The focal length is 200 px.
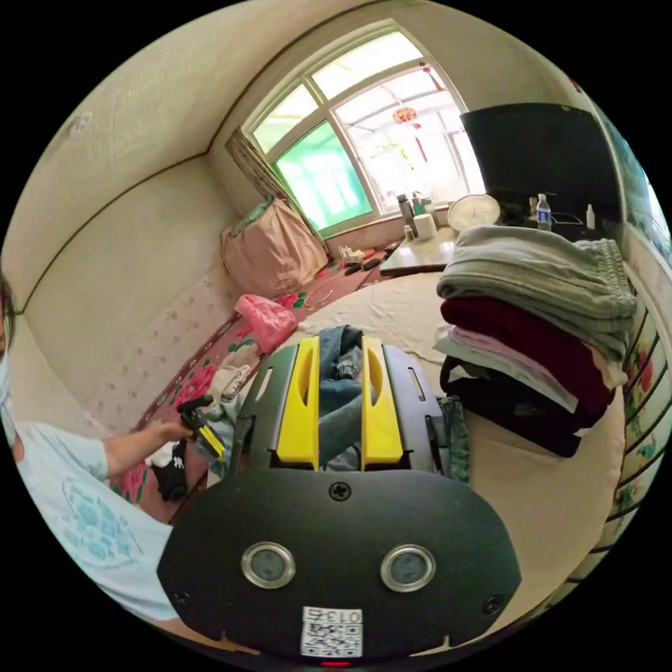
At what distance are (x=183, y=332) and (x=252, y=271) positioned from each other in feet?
4.145

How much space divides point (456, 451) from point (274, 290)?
219.1cm

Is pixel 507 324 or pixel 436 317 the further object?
pixel 436 317

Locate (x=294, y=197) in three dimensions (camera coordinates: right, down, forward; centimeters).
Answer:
(-50.5, -168.9, 190.4)

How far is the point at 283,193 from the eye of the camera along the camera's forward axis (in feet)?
5.858

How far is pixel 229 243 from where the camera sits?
2.181m

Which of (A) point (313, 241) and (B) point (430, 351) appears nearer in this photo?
(B) point (430, 351)

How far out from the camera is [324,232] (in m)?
2.097

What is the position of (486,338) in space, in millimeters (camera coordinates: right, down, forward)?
(266, -6, 287)

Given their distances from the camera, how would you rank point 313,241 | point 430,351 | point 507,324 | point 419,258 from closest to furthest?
point 507,324 < point 430,351 < point 419,258 < point 313,241

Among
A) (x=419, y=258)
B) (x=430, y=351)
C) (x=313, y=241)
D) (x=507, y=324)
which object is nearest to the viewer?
(x=507, y=324)

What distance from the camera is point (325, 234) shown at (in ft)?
6.860

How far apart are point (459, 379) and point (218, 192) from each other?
11.431 ft

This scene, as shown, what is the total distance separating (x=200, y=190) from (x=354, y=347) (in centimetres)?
318.2

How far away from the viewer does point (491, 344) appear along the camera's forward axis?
0.284 meters

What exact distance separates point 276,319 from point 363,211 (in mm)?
1494

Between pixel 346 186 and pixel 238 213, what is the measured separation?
1.784 metres

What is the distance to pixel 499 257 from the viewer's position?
0.234 meters

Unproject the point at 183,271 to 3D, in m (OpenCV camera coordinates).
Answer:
(-2.061, -0.930, 2.031)

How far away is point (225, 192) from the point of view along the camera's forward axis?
84.18 inches

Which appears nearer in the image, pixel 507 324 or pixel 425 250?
pixel 507 324

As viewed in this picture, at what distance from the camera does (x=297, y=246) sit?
6.302 feet

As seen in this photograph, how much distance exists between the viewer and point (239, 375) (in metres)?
1.001
